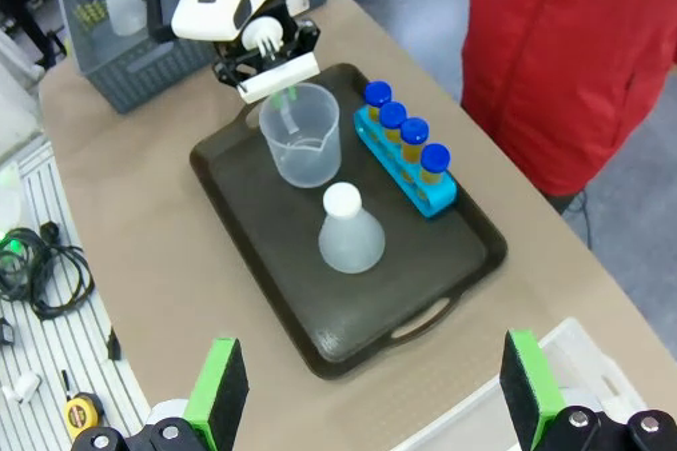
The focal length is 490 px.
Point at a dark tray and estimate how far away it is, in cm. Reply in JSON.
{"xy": [341, 319], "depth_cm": 58.5}
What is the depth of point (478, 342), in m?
0.57
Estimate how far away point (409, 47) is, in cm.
194.8
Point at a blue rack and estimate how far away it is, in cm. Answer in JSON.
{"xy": [433, 198], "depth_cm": 58.9}
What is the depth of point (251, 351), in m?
0.58
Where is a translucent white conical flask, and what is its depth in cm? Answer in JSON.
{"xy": [353, 232], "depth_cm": 54.0}
